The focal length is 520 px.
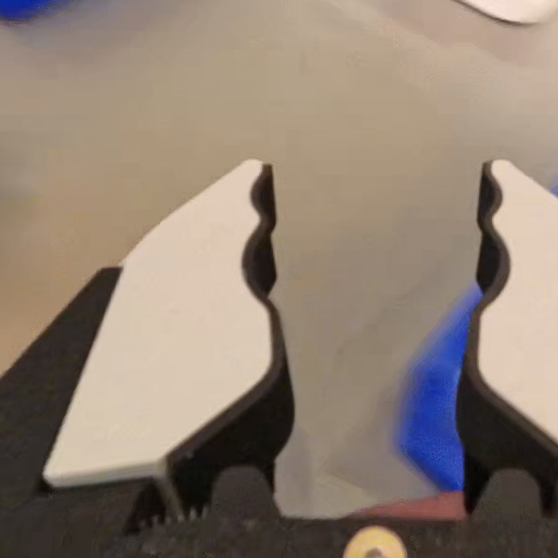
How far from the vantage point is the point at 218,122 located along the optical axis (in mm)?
388

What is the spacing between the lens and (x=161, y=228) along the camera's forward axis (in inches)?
4.18

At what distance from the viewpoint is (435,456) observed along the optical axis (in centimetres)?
21.8

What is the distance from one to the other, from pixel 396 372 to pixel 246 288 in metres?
0.215

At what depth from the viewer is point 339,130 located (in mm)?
372

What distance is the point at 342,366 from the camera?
0.963 feet

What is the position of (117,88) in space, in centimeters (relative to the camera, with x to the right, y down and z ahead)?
(-11.9, -15.0, 41.6)

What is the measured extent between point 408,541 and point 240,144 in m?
0.347

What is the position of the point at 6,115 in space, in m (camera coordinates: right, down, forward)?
(-0.192, -0.124, 0.413)

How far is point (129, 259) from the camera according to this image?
10.0cm

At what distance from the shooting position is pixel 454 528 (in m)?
0.054

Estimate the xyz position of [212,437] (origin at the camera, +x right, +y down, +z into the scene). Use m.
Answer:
(-0.007, 0.019, 0.071)

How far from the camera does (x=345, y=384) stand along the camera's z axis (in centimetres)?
28.8

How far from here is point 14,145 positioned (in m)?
0.398
